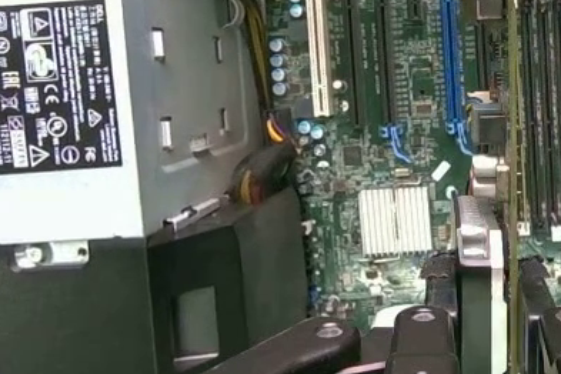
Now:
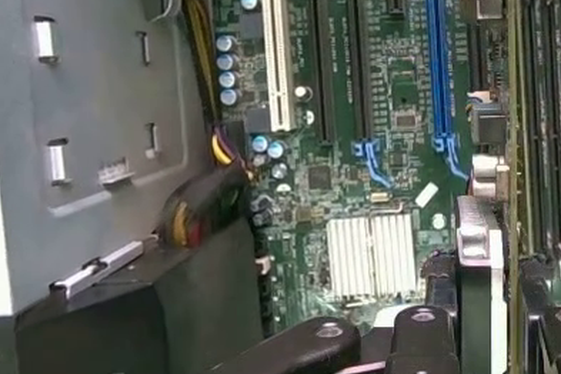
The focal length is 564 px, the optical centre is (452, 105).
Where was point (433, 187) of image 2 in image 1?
[446, 164]
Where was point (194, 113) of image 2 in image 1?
[252, 102]
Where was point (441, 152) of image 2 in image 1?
[453, 134]
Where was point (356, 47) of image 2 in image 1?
[382, 48]
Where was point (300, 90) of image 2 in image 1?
[337, 83]
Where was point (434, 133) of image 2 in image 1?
[447, 119]
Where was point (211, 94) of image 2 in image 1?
[265, 87]
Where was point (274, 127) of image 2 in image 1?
[316, 114]
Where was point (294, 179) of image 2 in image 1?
[332, 156]
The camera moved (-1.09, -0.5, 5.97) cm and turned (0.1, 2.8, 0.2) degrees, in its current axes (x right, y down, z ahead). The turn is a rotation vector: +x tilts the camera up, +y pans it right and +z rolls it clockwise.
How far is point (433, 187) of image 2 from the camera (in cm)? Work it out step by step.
In image 1: (446, 164)
Lens distortion: small
Corrected for the turn = (446, 164) rotated by (-0.1, -2.8, -0.2) degrees = (419, 165)
Disparity in y = 165 - 187 = -22 px
Pixels from centre = 165 - 105 = 60 px
Depth = (focal length · move down - pixels from centre · move ahead) / disparity = (564 · (-0.5) - 60 · 5.97) / (-22) = (-282 - 358.2) / (-22) = -640.2 / (-22) = 29.1 cm
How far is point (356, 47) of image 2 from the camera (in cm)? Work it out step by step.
In image 1: (382, 48)
Lens distortion: small
Corrected for the turn = (382, 48) rotated by (-0.1, -2.8, -0.2) degrees = (354, 49)
Disparity in x = 354 - 356 = -2 px, too small to triangulate
Depth ≈ 29.2 cm
